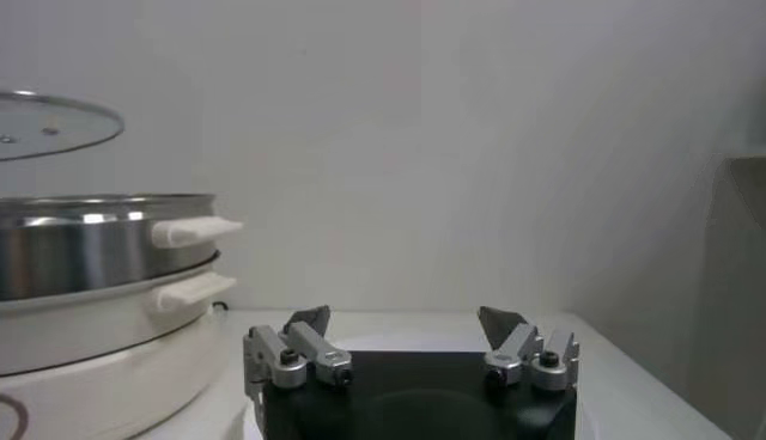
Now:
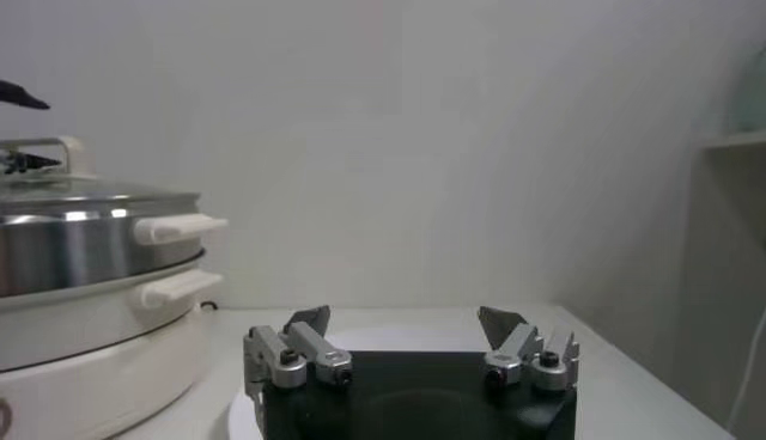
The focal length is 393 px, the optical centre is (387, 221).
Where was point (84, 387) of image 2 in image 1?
[98, 391]
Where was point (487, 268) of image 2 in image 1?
[501, 275]
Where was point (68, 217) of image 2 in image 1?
[86, 219]
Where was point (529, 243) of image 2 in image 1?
[544, 250]
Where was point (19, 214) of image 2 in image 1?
[37, 216]
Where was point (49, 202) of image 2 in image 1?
[67, 204]
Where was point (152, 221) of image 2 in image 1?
[169, 224]
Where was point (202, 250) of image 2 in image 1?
[217, 252]
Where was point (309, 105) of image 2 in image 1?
[324, 107]
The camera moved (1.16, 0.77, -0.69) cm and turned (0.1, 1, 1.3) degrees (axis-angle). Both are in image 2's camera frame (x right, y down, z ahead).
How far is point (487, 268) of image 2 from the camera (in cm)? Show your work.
Match in image 1: (501, 275)
Lens distortion: small
With the camera's turn undone = (501, 275) rotated by (-0.1, -1, -1.3) degrees = (495, 273)
Disparity in x = 495 - 487 = 8 px, too small to triangulate
Depth by eye ≈ 72.3 cm
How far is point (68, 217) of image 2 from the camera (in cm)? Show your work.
Match in image 1: (86, 219)
Lens distortion: small
With the camera's turn undone = (86, 219) rotated by (-0.1, -1, -1.3) degrees = (75, 227)
Disparity in y = 227 - 217 = 10 px
Pixels from centre = 227 - 221 = 6 px
Depth = (focal length · move down - pixels from centre · move ahead) / disparity = (393 · 0.77 - 6 · (-0.69)) / 10 = (302.61 - (-4.14)) / 10 = 306.75 / 10 = 30.7 cm
